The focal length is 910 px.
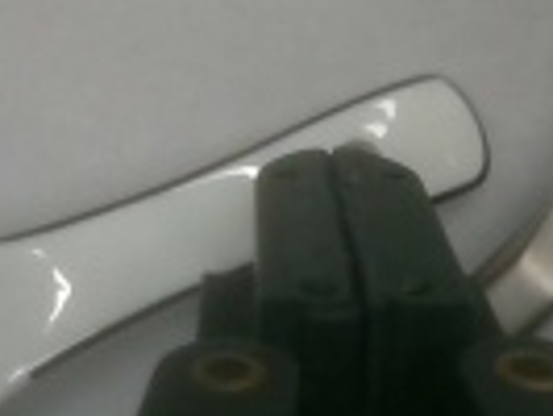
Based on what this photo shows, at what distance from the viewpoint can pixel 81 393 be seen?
4.97 inches

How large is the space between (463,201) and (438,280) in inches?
2.12

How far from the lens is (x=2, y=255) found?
119 millimetres

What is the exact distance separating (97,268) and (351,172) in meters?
0.039

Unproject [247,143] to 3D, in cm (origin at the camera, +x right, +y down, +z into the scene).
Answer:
(-0.4, -0.9, 13.1)

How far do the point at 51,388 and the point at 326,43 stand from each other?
63 mm

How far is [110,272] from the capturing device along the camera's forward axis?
11.7 cm

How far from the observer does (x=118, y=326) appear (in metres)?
0.119

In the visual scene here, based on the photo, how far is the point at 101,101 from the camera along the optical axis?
13.1cm

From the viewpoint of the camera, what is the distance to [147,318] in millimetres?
125

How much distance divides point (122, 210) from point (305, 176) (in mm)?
27

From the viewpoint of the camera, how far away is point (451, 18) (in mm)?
133

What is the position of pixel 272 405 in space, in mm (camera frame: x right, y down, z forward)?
(0, 14, 65)

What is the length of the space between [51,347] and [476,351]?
6.4 cm

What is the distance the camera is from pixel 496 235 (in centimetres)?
13.0

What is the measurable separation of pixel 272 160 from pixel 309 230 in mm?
22

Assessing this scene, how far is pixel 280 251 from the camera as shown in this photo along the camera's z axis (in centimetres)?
8.4

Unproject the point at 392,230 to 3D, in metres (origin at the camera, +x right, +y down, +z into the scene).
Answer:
(0.011, 0.002, 0.087)
